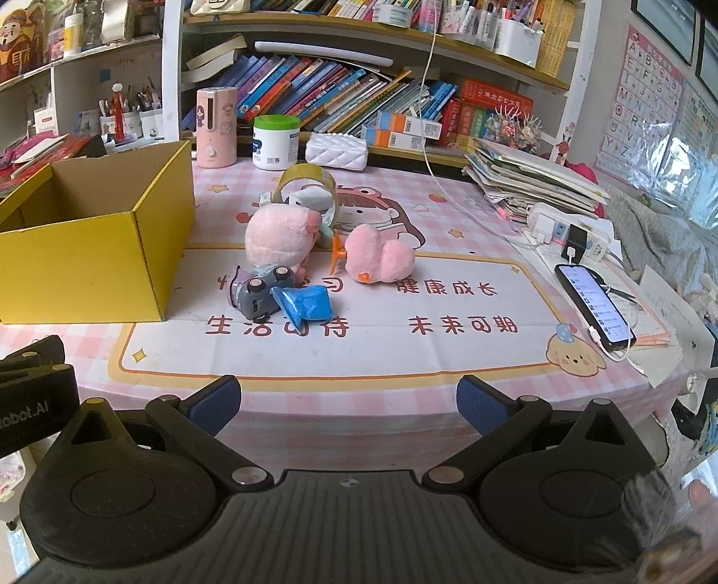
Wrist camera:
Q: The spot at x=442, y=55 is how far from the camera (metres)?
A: The camera is 0.633 metres from the spot at x=442, y=55.
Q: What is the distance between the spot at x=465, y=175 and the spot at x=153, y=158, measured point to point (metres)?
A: Somewhere around 0.659 metres.
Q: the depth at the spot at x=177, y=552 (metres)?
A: It's roughly 0.034 metres from the lens.
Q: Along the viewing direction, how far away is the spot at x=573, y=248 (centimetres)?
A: The spot at x=573, y=248 sits about 46.2 centimetres away.
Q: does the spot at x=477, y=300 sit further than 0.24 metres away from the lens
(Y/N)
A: Y
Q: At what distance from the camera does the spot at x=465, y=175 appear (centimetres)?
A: The depth is 72.7 centimetres.
